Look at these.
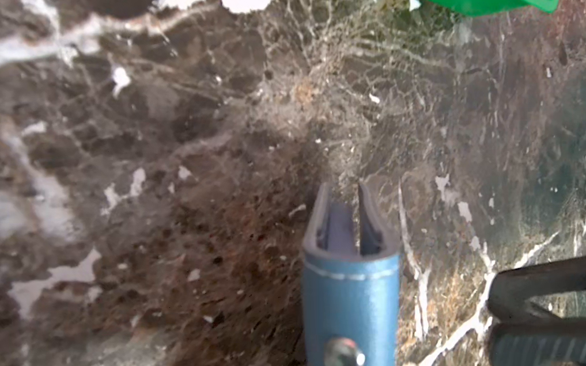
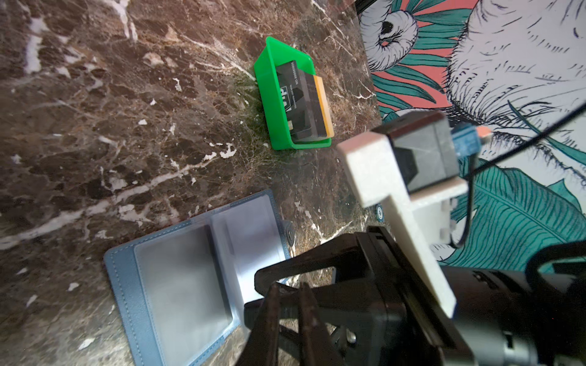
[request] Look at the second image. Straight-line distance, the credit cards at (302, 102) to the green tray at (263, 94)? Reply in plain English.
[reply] Straight-line distance, the credit cards at (302, 102) to the green tray at (263, 94): 2.0 inches.
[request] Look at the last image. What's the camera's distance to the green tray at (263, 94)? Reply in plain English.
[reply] The green tray at (263, 94) sits 10.4 inches from the camera.
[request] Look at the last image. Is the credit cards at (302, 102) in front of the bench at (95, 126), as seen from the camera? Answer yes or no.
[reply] no
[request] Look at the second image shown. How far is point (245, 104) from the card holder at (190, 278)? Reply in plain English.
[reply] The direct distance between point (245, 104) and the card holder at (190, 278) works out to 7.2 inches.
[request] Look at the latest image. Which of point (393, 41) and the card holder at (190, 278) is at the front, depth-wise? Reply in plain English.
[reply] Comparing point (393, 41) and the card holder at (190, 278), the smaller distance from the camera belongs to the card holder at (190, 278).
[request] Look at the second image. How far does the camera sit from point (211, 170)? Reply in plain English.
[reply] The estimated depth of point (211, 170) from the camera is 8.1 inches.
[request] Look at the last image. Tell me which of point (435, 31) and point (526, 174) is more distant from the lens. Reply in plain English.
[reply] When point (435, 31) and point (526, 174) are compared by camera distance, the farther is point (435, 31).
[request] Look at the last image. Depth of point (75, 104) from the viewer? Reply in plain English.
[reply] Point (75, 104) sits 5.6 inches from the camera.
